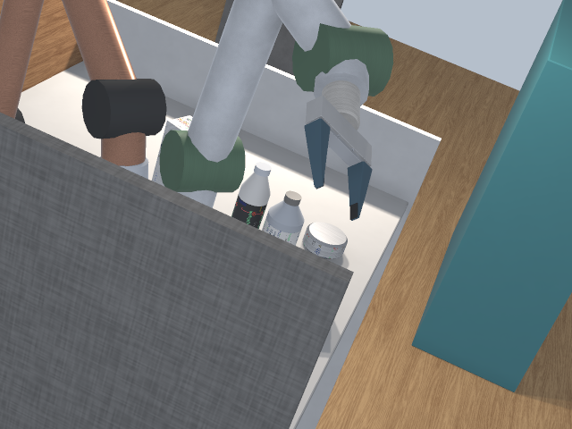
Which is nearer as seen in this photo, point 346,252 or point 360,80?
point 360,80

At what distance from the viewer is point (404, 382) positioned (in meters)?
2.905

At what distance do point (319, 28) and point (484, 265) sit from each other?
1.734 metres

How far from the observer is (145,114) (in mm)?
1162

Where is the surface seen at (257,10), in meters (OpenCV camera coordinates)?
(-0.041, -0.298, 1.317)

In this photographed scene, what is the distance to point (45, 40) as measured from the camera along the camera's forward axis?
77.19 inches

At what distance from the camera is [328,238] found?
5.766 ft

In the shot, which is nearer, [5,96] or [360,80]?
[360,80]

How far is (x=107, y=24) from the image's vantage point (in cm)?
120.6

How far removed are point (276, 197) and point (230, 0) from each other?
277.1 cm

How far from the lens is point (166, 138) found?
152.1 centimetres

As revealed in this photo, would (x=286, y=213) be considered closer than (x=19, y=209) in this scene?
No

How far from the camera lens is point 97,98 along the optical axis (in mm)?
1150

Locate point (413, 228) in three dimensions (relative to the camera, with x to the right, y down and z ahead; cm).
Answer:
(53.4, 5.8, 378.9)

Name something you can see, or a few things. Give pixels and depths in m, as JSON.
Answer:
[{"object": "bottle", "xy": [253, 197], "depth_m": 1.635}]

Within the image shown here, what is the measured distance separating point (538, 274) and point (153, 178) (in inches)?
60.01

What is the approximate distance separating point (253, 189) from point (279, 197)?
10.85 inches

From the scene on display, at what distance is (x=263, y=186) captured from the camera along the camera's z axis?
1636 millimetres
